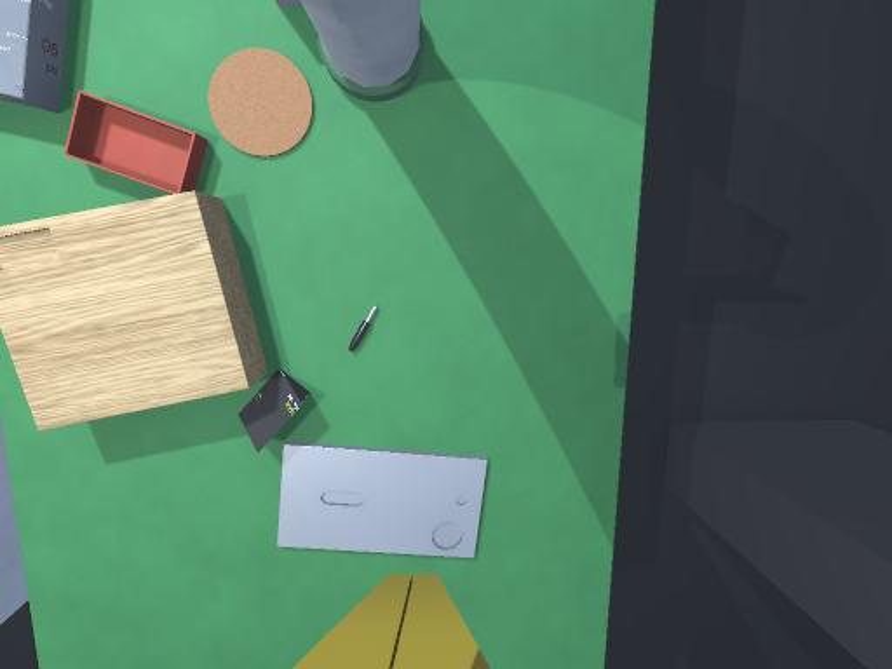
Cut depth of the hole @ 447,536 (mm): 5
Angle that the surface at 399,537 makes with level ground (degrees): 0
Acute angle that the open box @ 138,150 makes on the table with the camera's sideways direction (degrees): 20
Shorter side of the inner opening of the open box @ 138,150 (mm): 49
